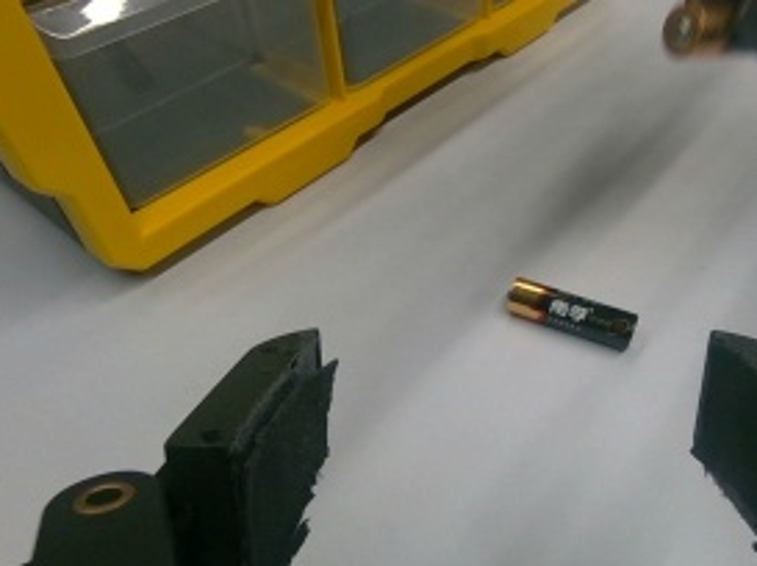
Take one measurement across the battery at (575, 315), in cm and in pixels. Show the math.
Physical size ~ 4.8 cm
Opposite edges: (508, 293), (629, 333)
Size in pixels = sqrt((629 - 508)**2 + (333 - 293)**2) = 127 px
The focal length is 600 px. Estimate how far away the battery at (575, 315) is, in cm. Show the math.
Depth = focal length * physical size / size in pixels = 600 * 4.8 / 127 = 22.7 cm
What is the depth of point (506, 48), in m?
0.373
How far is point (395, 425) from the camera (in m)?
0.213
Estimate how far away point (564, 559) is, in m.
0.183
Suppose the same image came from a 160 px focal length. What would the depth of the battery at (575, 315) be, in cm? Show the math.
Depth = focal length * physical size / size in pixels = 160 * 4.8 / 127 = 6.0 cm
